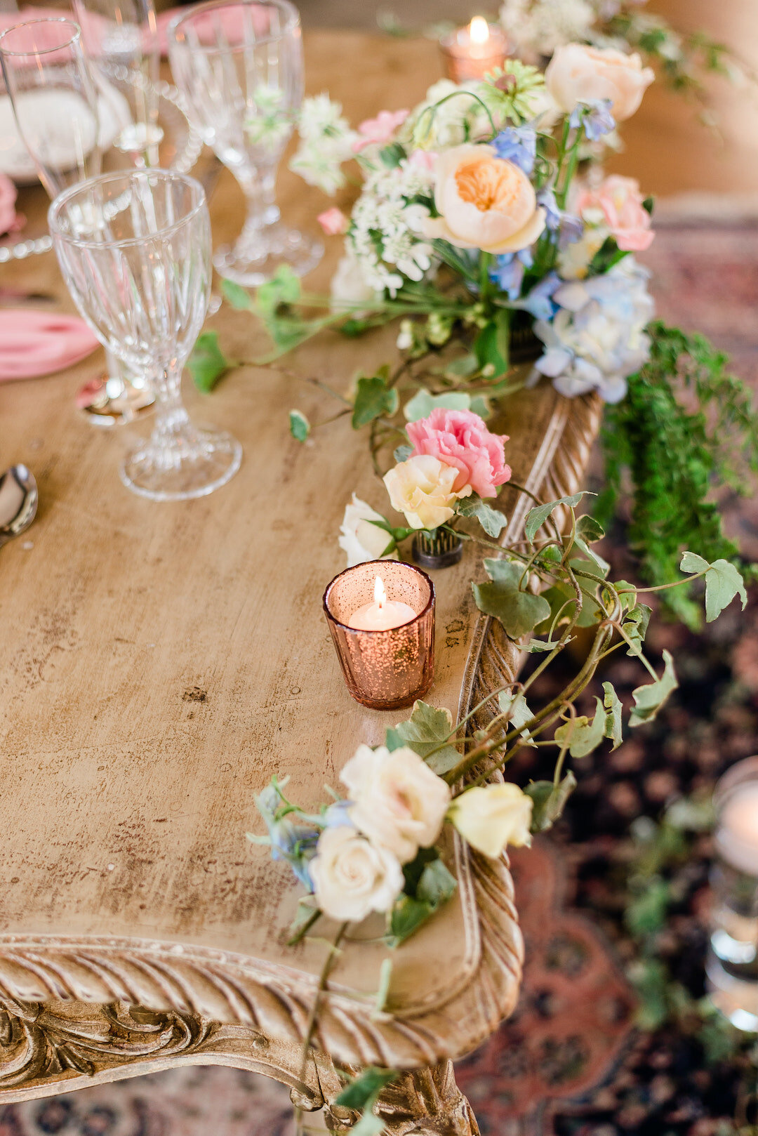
Which is the far one, the lit candle at (381, 612) or the crystal wine glass at (148, 310)? Answer in a sentence.
Answer: The crystal wine glass, it's more distant.
i need the depth for the rose gold votive holder at (387, 650)
Answer in a sentence.
Answer: I'd say 25.0in.
Looking at this photo, what's the depth of the cream rose at (483, 202)? Tell me briefly.
Answer: 29.1in.
How far is it from the crystal wine glass at (148, 310) over to the white rose at (396, 799)? Tell me briefly.
Answer: Looks like 12.8in.
